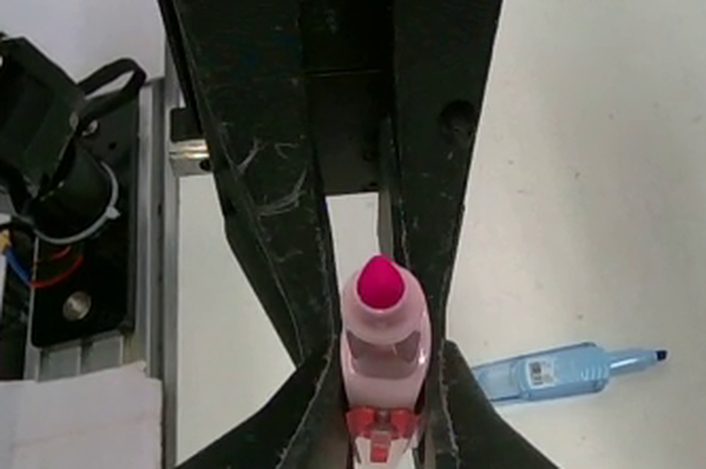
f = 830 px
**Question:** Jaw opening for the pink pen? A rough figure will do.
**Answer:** around 13 mm

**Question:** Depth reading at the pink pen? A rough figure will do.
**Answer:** around 127 mm

